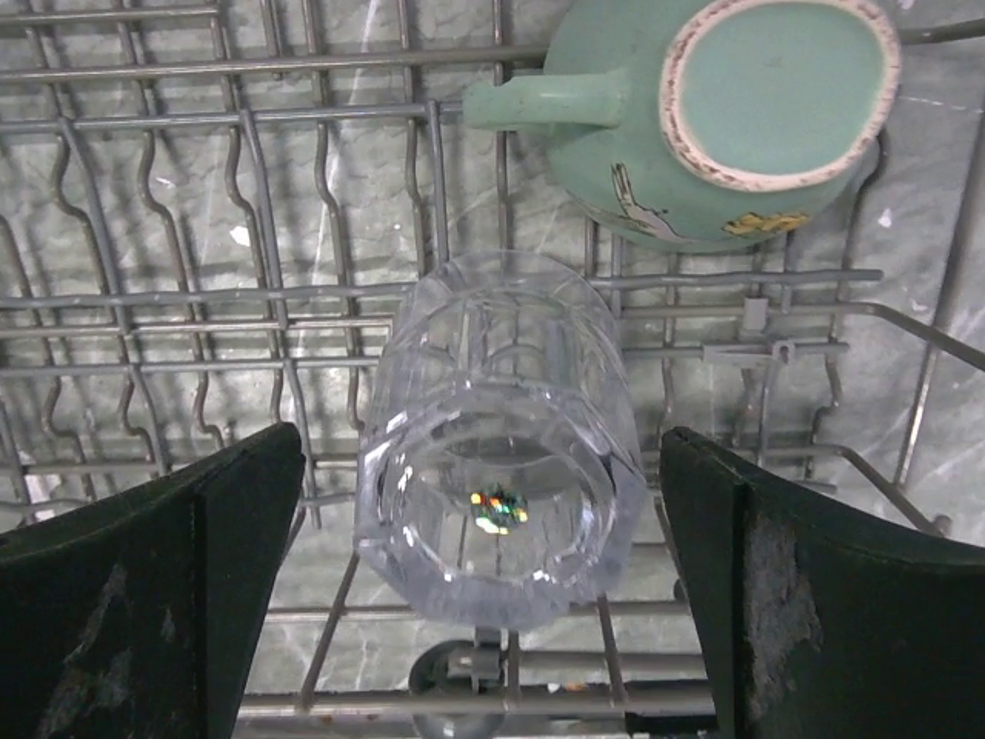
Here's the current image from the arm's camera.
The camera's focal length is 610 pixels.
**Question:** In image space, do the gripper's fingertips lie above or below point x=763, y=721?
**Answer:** above

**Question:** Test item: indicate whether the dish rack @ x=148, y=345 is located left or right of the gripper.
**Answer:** left

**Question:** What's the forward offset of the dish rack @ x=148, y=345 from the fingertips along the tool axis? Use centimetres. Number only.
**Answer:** 6.9

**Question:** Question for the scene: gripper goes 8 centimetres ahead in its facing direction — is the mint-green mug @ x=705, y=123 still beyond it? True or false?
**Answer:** false

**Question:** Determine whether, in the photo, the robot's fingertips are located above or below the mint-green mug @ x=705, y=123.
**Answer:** below

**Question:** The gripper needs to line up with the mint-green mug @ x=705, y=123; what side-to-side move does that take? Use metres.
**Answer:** right by 0.047

